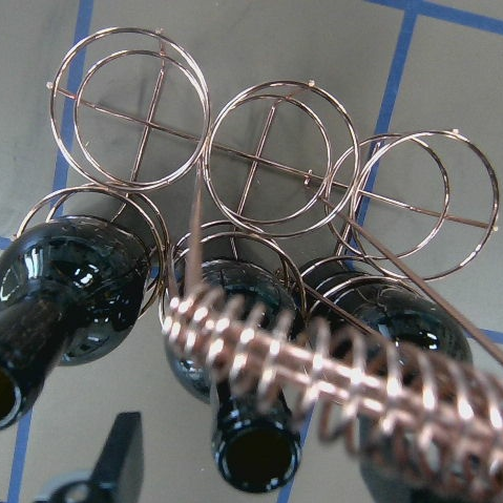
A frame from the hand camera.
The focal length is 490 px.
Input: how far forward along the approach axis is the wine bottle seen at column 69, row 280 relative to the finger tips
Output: 5.9 centimeters
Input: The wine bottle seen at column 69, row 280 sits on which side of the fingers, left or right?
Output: Left
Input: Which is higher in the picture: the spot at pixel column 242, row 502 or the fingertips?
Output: The fingertips
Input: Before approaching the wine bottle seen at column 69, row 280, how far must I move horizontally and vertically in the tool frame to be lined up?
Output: Left 7.6 centimeters, then up 4.1 centimeters
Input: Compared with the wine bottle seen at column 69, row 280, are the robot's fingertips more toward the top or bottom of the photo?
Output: Bottom
